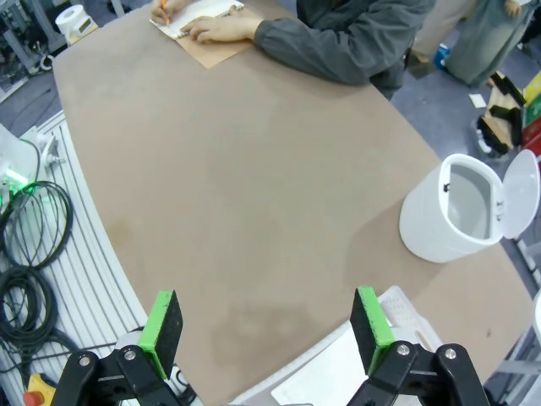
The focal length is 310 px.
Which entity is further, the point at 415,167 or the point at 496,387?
the point at 496,387

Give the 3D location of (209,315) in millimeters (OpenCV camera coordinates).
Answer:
(-93, 157, 439)

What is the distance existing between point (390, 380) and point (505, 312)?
0.571 m

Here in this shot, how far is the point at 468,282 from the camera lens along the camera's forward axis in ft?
1.517

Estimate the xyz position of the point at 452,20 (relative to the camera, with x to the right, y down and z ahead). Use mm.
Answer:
(1094, -1147, 1355)

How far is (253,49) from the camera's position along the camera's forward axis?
61.6 centimetres

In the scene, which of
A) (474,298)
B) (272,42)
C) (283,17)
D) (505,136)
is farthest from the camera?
(505,136)

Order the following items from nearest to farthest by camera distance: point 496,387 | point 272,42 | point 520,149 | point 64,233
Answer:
1. point 272,42
2. point 64,233
3. point 496,387
4. point 520,149

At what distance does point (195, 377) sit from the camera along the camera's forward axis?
0.407 meters

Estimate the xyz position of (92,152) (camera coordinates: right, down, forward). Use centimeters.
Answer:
(-34.8, -11.5, 52.3)

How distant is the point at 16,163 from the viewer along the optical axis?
1.908 ft

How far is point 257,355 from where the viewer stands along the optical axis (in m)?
0.422

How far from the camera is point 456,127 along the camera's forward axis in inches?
65.63

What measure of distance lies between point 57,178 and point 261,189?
56.5 cm

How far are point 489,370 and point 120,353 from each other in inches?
23.92

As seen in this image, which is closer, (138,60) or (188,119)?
(188,119)

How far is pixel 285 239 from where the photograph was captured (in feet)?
1.578

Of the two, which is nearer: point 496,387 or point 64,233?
point 64,233

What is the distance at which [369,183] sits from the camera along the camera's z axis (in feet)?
1.698

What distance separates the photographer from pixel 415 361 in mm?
86

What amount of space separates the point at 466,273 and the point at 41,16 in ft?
8.654

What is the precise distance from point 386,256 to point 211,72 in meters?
0.494

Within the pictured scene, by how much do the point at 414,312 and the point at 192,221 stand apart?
36.5cm
